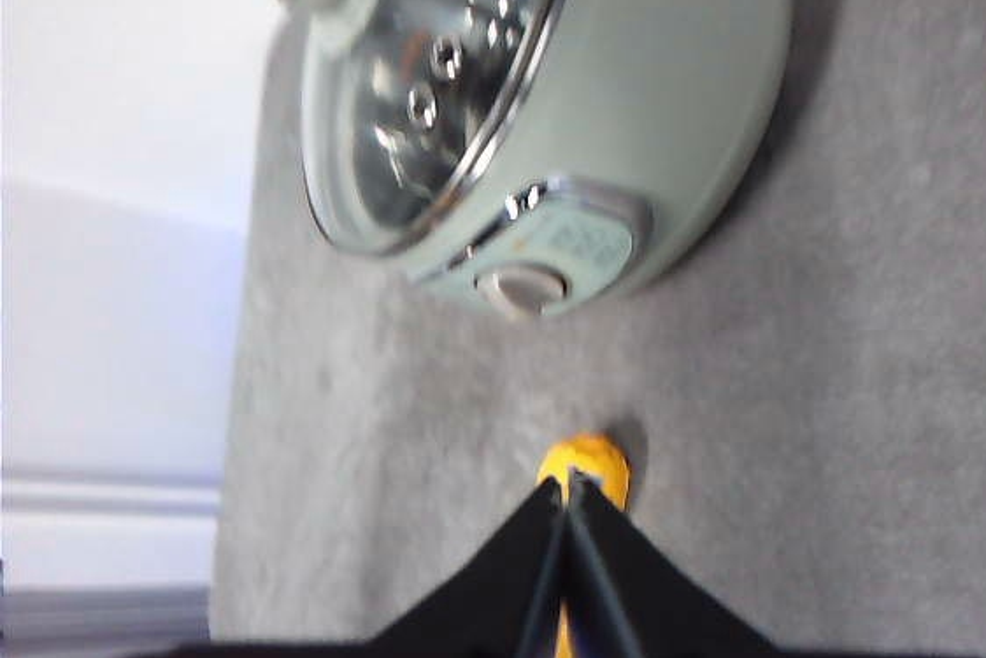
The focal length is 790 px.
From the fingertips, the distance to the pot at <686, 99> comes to 8.6 inches.
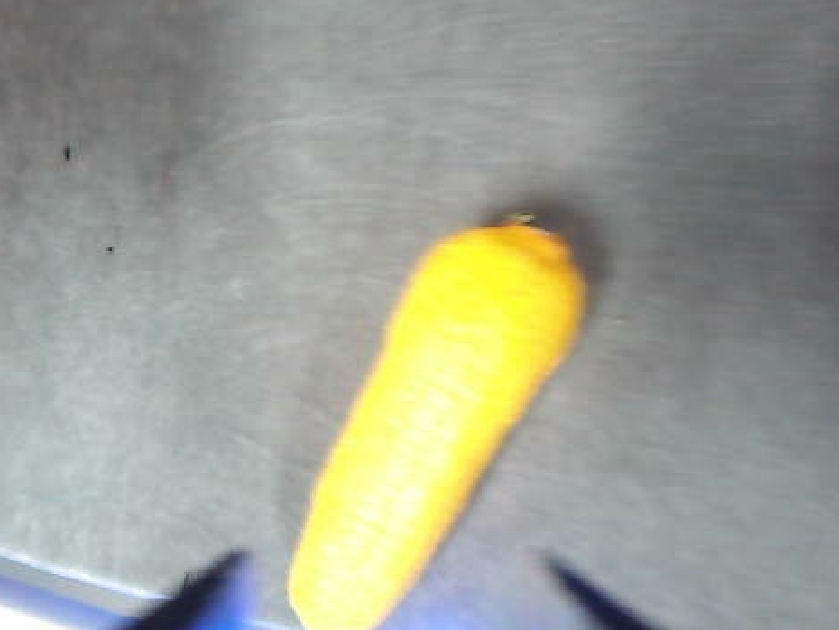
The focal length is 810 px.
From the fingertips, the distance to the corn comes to 3.5 inches.
